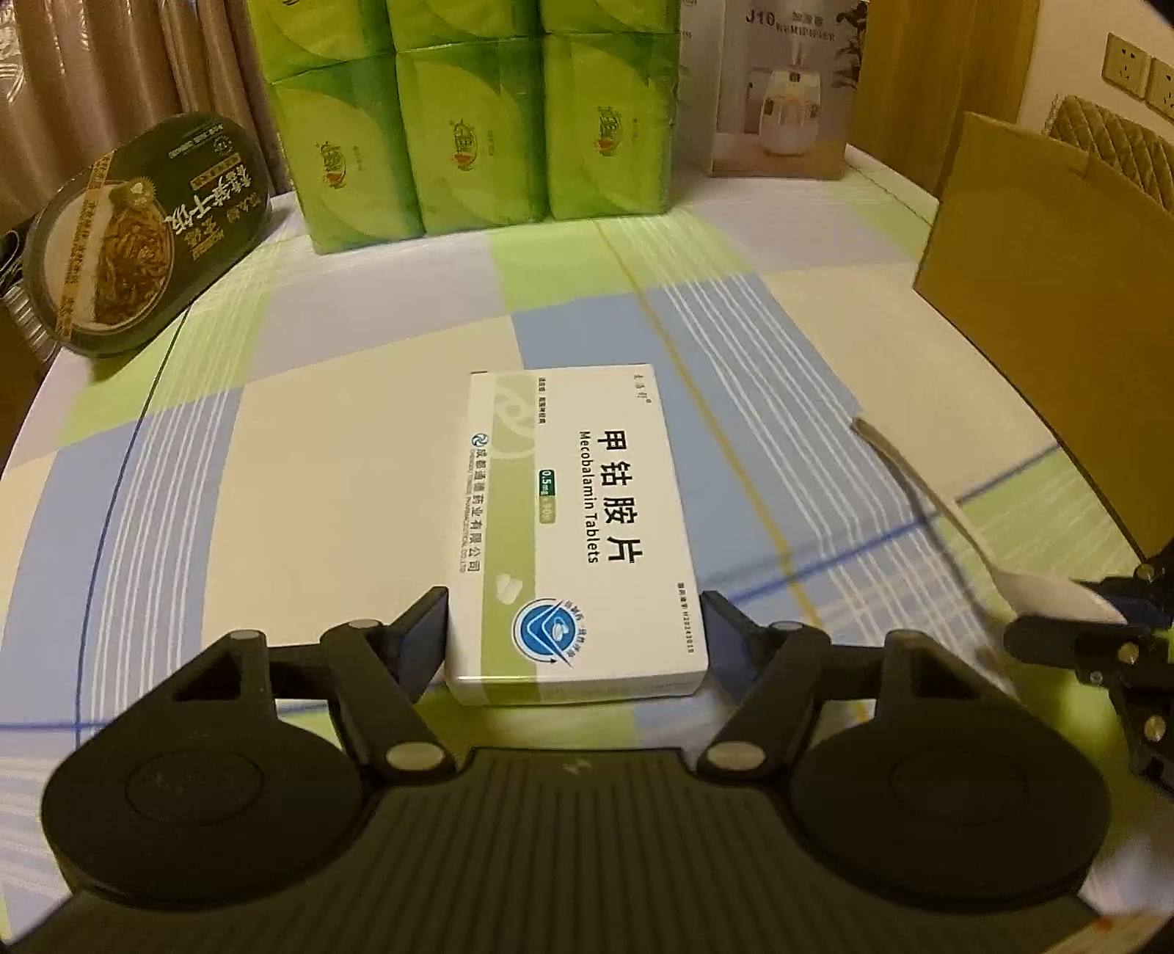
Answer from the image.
Determine whether the cardboard box @ column 768, row 78 must move left or right to become horizontally centred in the image.

left

Going by the photo, to move the cardboard box @ column 768, row 78 to where the white medicine carton @ column 572, row 588 is, would you go right or left?

left

The white medicine carton @ column 572, row 588 stays where it is. Does the cardboard box @ column 768, row 78 need to move up or down in the image to get there?

down

camera-relative depth of the white medicine carton @ column 572, row 588 versus the cardboard box @ column 768, row 78: closer or farther?

closer

Is the white medicine carton @ column 572, row 588 less than 1 in wide? Reply YES or NO.

NO.

